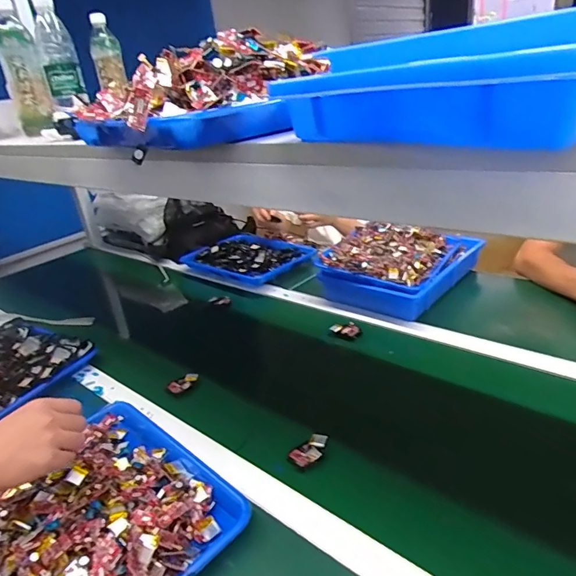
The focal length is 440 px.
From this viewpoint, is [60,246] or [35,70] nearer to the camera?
[35,70]

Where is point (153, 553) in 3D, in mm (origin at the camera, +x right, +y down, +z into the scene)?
(-140, 277, 464)

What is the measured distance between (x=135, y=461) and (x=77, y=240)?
5.483 ft

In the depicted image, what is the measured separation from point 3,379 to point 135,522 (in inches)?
17.85

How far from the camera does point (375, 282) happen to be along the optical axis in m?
0.872

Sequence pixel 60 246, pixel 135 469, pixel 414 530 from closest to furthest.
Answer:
pixel 414 530 → pixel 135 469 → pixel 60 246

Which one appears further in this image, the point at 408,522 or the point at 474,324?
the point at 474,324

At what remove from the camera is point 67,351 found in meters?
0.822

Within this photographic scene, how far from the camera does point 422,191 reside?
0.922 ft

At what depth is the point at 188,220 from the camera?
1.227m

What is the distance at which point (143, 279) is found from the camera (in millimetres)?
1471

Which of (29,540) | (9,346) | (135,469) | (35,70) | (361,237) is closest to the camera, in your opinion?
(29,540)

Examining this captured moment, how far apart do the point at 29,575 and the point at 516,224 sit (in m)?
0.529

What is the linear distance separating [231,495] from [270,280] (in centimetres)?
59.4

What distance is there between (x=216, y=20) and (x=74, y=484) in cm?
222.9

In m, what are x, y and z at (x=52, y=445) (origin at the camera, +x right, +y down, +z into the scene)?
(-0.258, 0.172, 0.486)

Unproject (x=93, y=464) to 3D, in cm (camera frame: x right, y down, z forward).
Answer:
(-24.4, 22.2, 56.0)

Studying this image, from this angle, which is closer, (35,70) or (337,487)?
(337,487)

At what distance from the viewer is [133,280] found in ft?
4.814

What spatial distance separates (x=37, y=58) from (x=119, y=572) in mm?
797

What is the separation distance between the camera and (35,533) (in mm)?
470

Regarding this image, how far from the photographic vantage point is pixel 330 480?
1.830 ft

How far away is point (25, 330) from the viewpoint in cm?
91.0
